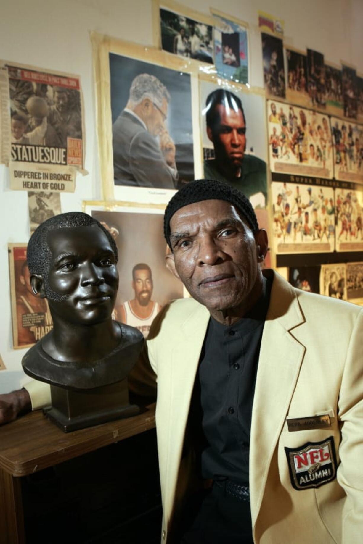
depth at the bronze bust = 1.41m.
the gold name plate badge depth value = 1.30m.
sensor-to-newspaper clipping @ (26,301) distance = 1.68m.
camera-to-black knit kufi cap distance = 1.37m.
